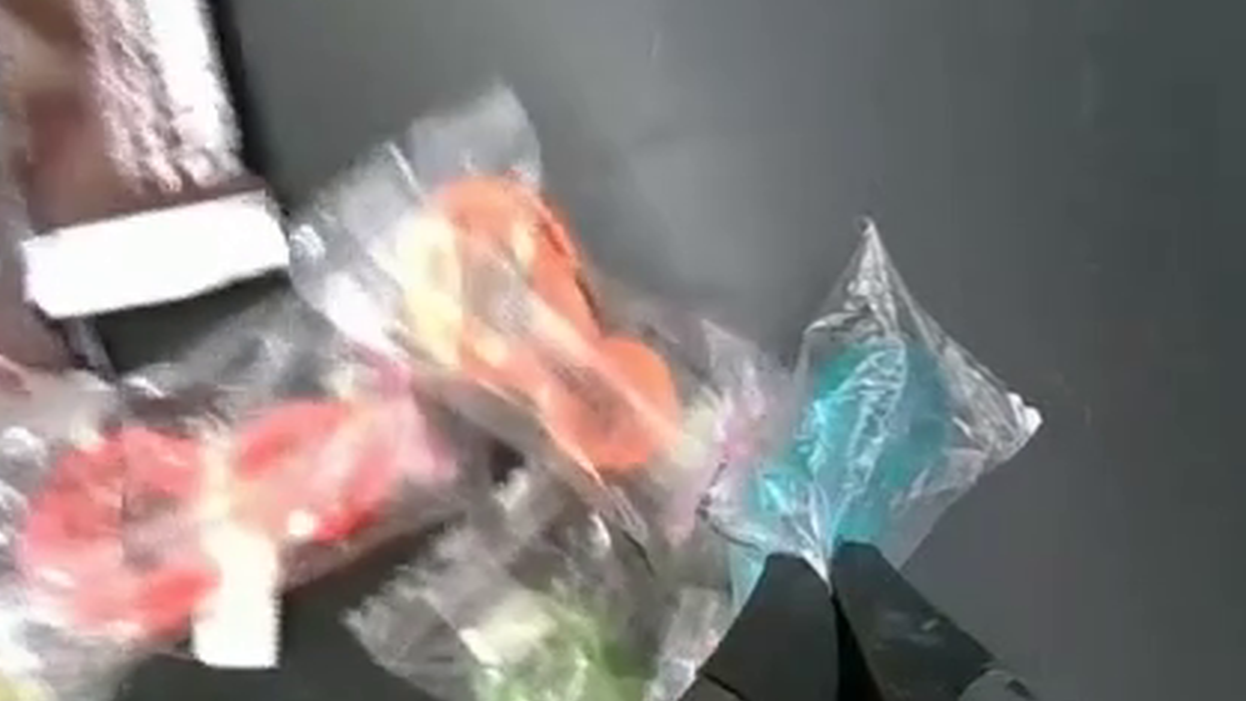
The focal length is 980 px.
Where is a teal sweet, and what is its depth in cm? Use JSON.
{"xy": [868, 428], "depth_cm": 14.1}
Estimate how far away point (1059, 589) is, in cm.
15.2
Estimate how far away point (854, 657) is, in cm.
8.2
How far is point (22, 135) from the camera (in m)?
0.124
